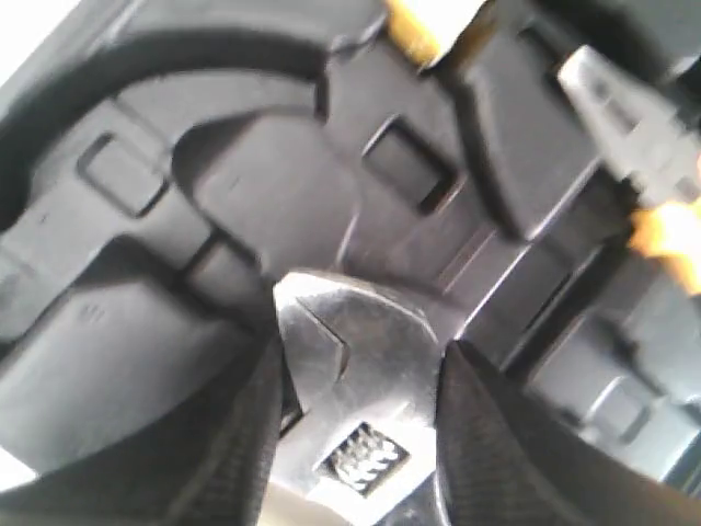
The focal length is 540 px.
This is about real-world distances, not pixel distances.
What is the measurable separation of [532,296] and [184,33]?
130 millimetres

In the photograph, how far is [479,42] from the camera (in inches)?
6.10

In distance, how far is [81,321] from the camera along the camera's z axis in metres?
0.131

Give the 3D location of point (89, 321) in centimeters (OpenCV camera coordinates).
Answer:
(-6.3, 2.0, 13.2)

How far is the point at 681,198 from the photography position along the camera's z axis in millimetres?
175

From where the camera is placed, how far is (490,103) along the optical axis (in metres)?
0.155

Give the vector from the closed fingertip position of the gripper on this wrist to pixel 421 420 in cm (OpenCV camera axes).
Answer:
(1.4, 0.6, 0.0)

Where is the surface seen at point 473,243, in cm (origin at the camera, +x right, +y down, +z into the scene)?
(3.8, 0.1, 16.4)

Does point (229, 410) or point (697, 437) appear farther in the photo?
point (697, 437)

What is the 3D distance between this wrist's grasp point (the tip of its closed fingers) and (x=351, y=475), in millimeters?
20

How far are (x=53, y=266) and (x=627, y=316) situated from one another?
16.8 centimetres

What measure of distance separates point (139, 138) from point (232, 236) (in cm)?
4.0

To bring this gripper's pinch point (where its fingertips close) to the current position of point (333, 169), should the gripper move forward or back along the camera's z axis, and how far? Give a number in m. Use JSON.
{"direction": "forward", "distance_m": 0.029}

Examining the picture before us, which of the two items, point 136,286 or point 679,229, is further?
point 679,229

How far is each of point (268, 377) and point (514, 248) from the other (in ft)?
0.309

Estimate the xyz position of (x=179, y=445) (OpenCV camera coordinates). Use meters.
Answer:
(-0.022, 0.027, 0.071)

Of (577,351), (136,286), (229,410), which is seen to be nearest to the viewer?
(229,410)

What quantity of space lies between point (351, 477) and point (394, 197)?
0.076 metres

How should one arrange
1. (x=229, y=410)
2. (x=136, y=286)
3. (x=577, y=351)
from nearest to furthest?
(x=229, y=410), (x=136, y=286), (x=577, y=351)

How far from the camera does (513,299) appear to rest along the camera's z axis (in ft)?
0.578

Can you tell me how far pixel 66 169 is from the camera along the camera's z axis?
0.480ft

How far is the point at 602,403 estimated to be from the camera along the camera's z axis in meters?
0.173

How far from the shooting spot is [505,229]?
0.163m

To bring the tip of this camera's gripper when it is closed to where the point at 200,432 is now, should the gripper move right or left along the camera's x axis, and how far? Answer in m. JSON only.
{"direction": "left", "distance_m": 0.022}

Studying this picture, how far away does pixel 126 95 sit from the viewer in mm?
151

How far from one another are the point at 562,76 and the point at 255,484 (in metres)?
0.144
